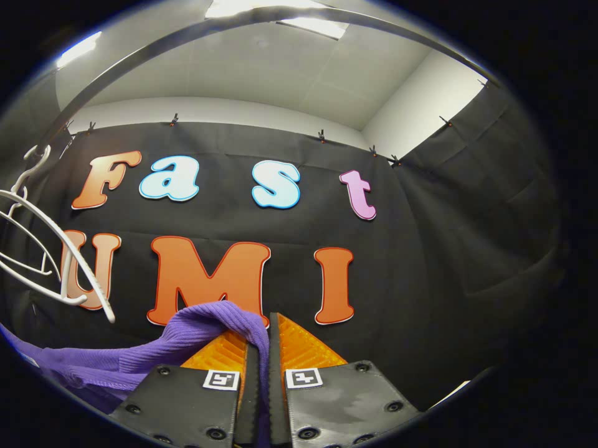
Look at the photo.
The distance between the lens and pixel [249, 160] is 30.1 inches.
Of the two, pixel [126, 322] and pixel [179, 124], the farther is pixel [179, 124].
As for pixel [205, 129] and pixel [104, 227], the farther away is pixel [205, 129].
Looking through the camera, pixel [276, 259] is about 24.0 inches away.
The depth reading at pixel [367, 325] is 24.8 inches.
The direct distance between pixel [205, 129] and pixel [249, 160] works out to 12.7 inches.
